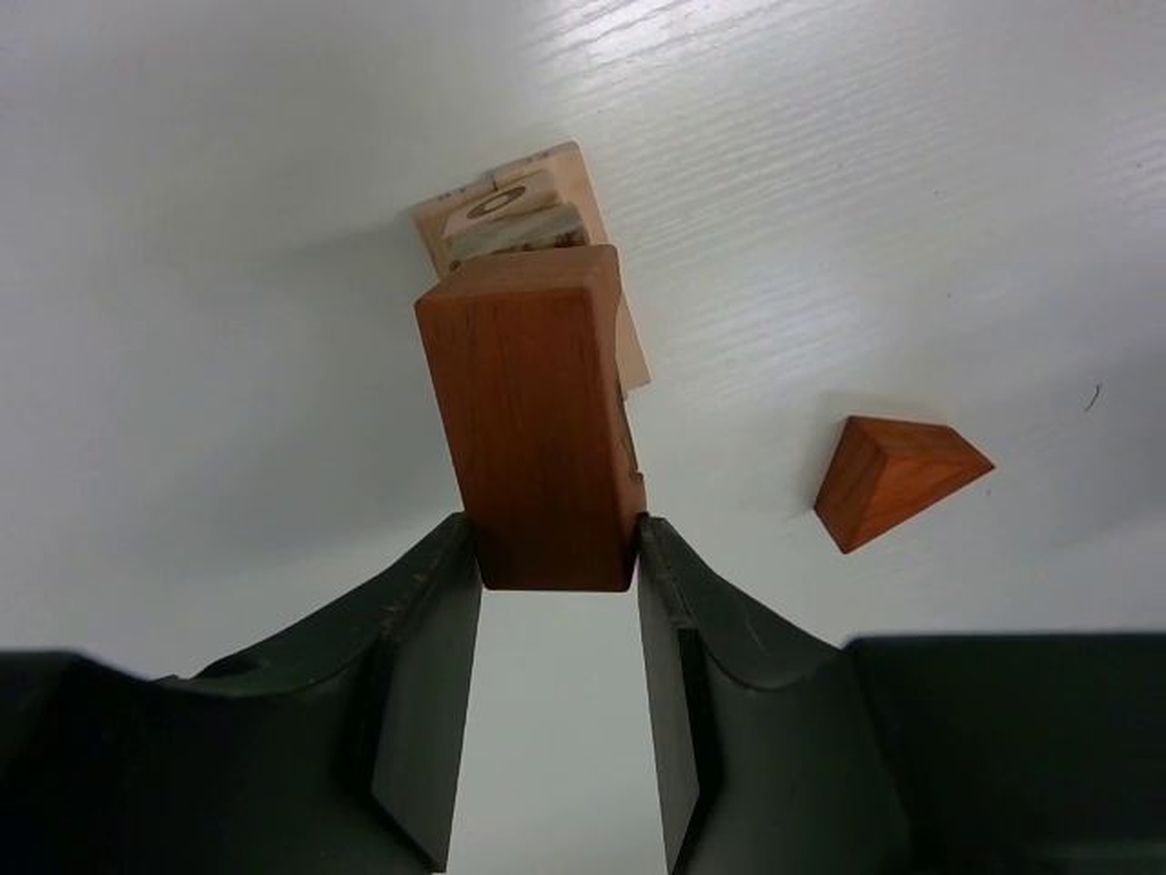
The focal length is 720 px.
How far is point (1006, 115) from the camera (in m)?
0.210
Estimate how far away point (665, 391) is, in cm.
24.3
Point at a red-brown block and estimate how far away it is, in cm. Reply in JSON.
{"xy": [893, 465], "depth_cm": 23.4}
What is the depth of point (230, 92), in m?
0.185
